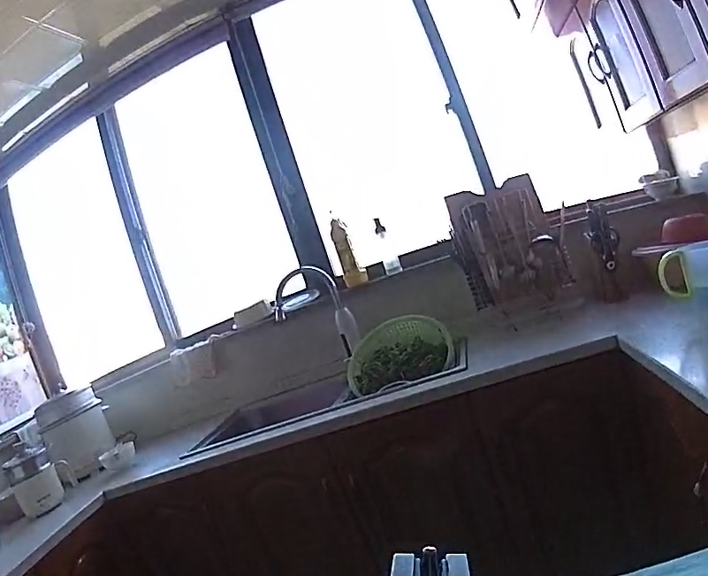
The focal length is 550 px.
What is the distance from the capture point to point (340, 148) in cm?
188.8

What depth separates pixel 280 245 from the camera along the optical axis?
1.954 meters

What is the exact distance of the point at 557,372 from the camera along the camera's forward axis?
1.122 meters

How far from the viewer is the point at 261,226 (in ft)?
6.440

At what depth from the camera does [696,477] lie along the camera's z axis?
719 mm

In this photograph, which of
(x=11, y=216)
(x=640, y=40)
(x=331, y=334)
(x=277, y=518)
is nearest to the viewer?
(x=640, y=40)

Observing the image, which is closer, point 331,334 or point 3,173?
point 331,334

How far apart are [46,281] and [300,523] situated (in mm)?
1624

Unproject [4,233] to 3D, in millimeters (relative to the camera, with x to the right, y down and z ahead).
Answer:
(-1558, -347, 2083)

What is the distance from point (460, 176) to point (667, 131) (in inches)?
30.34

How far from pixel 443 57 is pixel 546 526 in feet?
5.062

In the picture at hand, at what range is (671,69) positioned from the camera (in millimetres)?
962

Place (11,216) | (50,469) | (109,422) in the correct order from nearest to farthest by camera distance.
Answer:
(50,469), (109,422), (11,216)

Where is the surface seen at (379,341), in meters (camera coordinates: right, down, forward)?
(0.072, 0.150, 1.531)

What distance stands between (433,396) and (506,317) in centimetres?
45.5

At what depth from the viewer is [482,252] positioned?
1485mm

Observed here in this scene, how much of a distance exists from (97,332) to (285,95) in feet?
3.896

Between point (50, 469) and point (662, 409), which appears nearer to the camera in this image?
point (662, 409)

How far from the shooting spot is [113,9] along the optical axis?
1.579 meters

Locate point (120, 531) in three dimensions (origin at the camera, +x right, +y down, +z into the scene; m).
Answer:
(-0.695, 0.649, 1.351)

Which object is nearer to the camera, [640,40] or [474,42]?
[640,40]

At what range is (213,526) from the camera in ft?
4.250

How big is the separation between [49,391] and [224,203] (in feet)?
3.611
